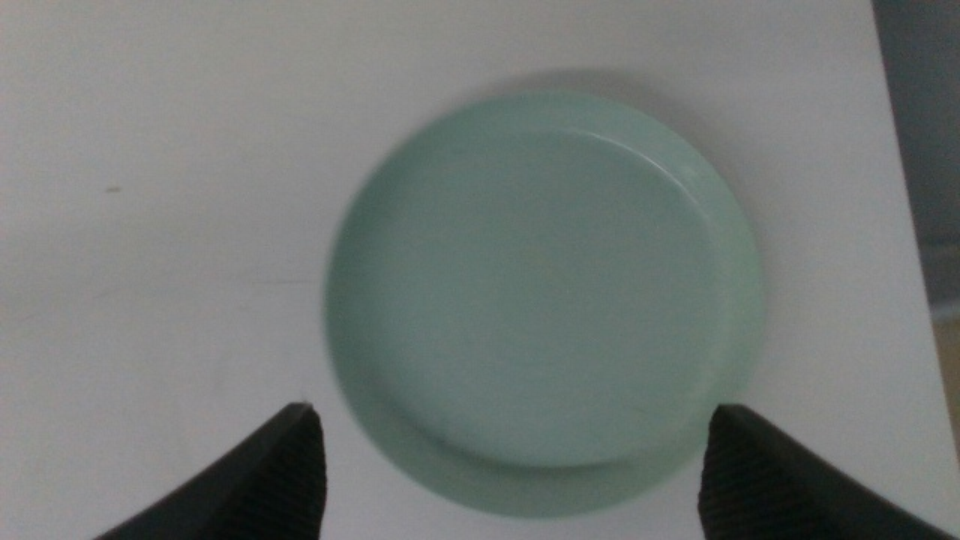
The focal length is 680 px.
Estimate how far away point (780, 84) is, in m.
0.315
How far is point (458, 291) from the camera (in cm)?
30.1
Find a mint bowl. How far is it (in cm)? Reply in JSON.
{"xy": [540, 293], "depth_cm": 29.8}
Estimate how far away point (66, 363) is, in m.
0.305
